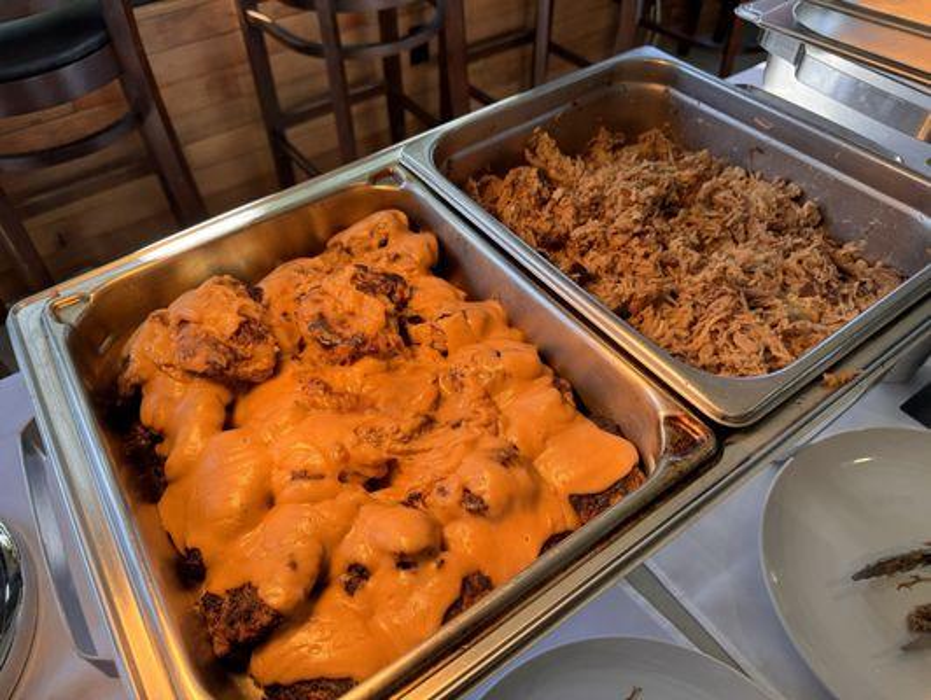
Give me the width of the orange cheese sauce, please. 0.292m
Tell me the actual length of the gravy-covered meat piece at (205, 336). 0.094m
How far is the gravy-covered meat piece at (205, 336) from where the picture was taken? 0.590m
